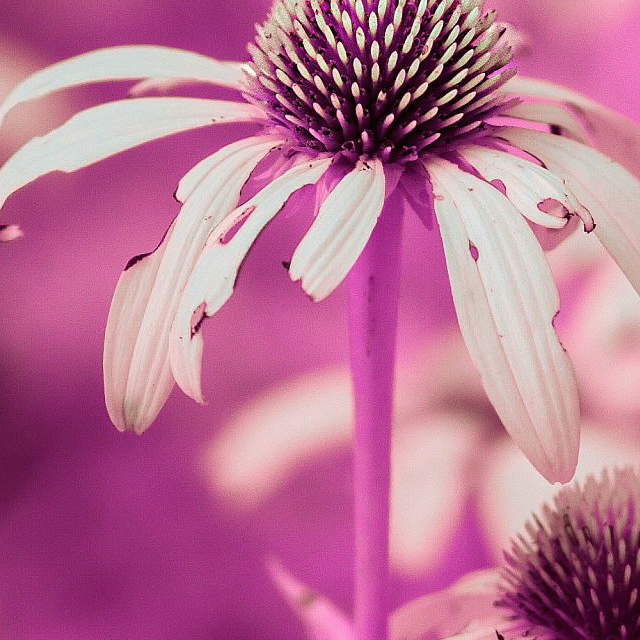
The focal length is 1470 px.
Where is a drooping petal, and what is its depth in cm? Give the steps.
Position in the image: (509, 316)
Endpoints: (442, 159), (565, 478)
Size in pixels = √((565 − 442)² + (478 − 159)²) = 342 px
True size ≈ 4.0 cm
Distance from the camera = focal length × true size / size in pixels = 1470 × 4.0 / 342 = 17.2 cm
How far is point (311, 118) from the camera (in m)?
0.188
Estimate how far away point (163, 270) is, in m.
0.183
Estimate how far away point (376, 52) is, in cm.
18.8
